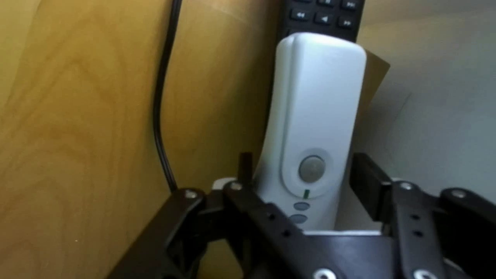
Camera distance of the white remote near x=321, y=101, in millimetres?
It's about 147 millimetres away.

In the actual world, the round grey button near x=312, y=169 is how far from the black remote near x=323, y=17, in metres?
It's about 0.09 metres.

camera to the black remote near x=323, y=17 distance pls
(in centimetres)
About 16 centimetres.

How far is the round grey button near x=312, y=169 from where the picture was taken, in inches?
I'd say 6 inches.

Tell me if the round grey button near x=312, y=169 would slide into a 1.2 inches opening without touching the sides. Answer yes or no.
Yes.

